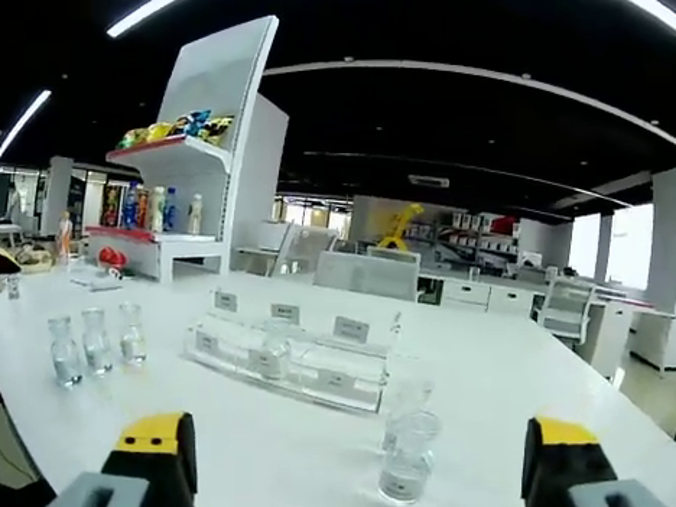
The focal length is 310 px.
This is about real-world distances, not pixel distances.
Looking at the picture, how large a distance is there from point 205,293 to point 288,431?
2.334ft

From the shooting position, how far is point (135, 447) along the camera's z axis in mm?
63

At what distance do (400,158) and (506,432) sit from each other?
5.276m

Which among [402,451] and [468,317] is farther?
[468,317]

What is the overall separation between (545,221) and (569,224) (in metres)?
0.582

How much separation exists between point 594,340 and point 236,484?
3.057 metres

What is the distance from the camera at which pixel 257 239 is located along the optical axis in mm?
3602

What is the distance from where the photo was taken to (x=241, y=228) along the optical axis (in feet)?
10.948

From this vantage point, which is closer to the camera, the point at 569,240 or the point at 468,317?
the point at 468,317

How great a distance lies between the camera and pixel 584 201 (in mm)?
4406

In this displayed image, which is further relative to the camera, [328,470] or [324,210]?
[324,210]

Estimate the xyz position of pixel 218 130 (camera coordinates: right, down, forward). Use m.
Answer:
(-0.540, -0.556, 1.224)

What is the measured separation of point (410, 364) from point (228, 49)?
167.7cm

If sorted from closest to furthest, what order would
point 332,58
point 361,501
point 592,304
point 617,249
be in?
point 361,501, point 592,304, point 332,58, point 617,249

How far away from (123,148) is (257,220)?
2.430 meters

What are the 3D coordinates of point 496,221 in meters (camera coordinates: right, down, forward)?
(2.964, -0.641, 5.199)

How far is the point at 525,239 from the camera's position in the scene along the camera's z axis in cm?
508.4

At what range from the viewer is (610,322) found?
1893mm

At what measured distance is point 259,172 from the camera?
354.3 cm

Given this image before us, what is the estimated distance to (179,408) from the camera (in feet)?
1.017

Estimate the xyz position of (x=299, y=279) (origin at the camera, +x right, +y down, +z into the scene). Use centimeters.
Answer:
(-23.2, 15.6, 183.8)

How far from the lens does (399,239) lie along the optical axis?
9.289ft

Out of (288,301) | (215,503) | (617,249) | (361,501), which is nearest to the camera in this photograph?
(215,503)
